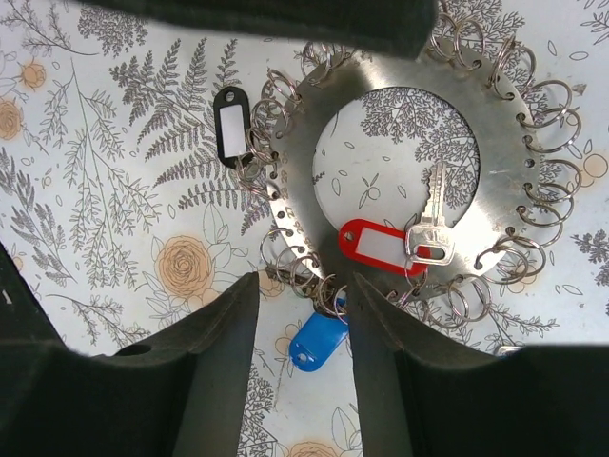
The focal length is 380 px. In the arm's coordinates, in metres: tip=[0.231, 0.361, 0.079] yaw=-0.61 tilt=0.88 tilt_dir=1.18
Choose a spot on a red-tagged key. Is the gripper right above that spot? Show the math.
Red-tagged key: at (371, 243)
Where the gripper would land: (331, 264)
Gap right in the picture ~ 0.023 m
Gap up in the picture ~ 0.012 m
Picture right, in the arm's axes = (cos(yaw), sin(yaw)) = (cos(-0.61), sin(-0.61)) = (0.820, -0.573)
Picture up, in the arm's axes = (-sin(yaw), cos(yaw)) = (0.573, 0.820)
Move = gap right * picture right + gap up * picture up = 0.023 * (0.820, -0.573) + 0.012 * (0.573, 0.820) = (0.026, -0.003) m
Goal = tip + move = (0.231, 0.361) + (0.026, -0.003) = (0.257, 0.358) m
Length of the move = sqrt(0.026**2 + (-0.003)**2) = 0.026 m
Lined up (within 0.02 m)? 0.026 >= 0.02, so no
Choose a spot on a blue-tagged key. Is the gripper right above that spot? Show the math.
Blue-tagged key: at (322, 333)
Where the gripper would land: (331, 264)
Gap right in the picture ~ -0.005 m
Gap up in the picture ~ -0.039 m
Picture right, in the arm's axes = (cos(yaw), sin(yaw)) = (cos(-0.61), sin(-0.61)) = (0.820, -0.573)
Picture up, in the arm's axes = (-sin(yaw), cos(yaw)) = (0.573, 0.820)
Move = gap right * picture right + gap up * picture up = -0.005 * (0.820, -0.573) + (-0.039) * (0.573, 0.820) = (-0.026, -0.029) m
Goal = tip + move = (0.231, 0.361) + (-0.026, -0.029) = (0.205, 0.332) m
Length of the move = sqrt((-0.026)**2 + (-0.029)**2) = 0.039 m
Lined up (within 0.02 m)? 0.039 >= 0.02, so no
